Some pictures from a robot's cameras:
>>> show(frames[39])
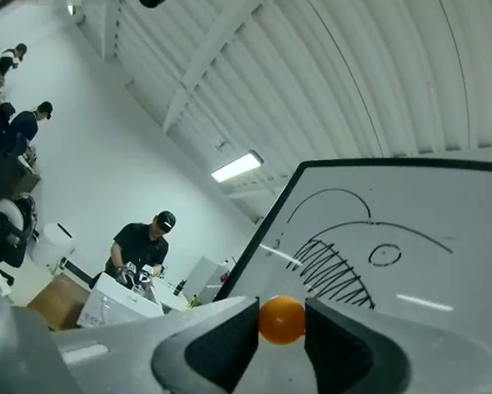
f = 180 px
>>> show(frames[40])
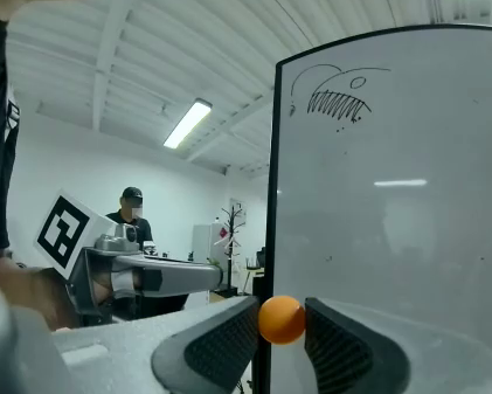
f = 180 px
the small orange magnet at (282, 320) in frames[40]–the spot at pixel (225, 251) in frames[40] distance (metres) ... 2.858
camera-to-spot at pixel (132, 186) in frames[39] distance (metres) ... 2.782
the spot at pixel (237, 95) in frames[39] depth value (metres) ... 1.857
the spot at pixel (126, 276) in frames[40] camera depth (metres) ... 0.142
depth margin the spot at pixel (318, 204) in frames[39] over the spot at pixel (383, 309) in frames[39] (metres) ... 0.149
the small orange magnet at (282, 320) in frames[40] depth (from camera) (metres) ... 0.088
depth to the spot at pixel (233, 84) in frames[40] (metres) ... 1.902
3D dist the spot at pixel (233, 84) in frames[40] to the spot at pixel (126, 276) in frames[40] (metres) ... 2.224
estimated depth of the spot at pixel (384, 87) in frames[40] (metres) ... 0.248
